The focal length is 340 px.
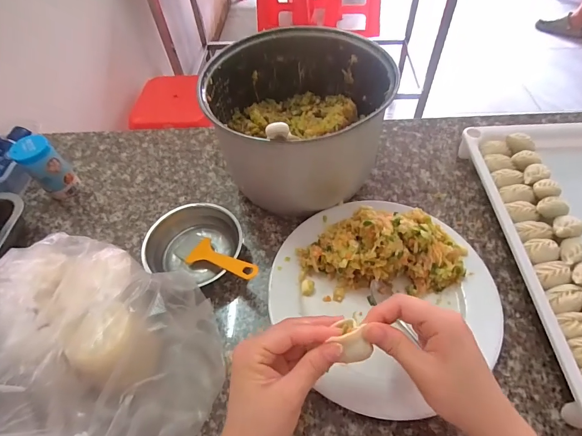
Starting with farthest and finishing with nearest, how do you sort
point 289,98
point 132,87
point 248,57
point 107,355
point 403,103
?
point 403,103 → point 132,87 → point 289,98 → point 248,57 → point 107,355

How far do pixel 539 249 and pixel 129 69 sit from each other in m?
1.262

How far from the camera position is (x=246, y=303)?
0.409 meters

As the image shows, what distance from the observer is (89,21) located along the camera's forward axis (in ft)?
3.197

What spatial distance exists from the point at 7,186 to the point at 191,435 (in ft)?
1.493

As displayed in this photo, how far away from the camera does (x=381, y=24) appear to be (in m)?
1.902

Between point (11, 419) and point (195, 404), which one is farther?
point (195, 404)

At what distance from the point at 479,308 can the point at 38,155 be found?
592mm

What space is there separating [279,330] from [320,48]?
393 millimetres

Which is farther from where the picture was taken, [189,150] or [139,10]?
[139,10]

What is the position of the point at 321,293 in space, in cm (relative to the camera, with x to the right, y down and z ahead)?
(3.6, 8.9, 39.7)

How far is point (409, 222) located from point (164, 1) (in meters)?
1.670

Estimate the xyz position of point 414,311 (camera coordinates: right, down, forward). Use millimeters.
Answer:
(96, 72, 263)

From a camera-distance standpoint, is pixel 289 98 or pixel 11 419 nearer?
pixel 11 419

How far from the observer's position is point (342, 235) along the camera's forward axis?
38.7cm

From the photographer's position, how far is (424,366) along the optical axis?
0.250 meters

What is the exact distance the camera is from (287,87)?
20.85 inches

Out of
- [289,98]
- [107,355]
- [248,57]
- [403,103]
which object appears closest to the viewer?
[107,355]

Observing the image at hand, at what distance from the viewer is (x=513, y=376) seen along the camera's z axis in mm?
344

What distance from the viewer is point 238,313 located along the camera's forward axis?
15.81 inches

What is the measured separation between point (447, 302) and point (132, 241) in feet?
1.350

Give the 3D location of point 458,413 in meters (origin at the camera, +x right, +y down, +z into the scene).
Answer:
(0.120, 0.140, 0.242)

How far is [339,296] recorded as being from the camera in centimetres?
39.0
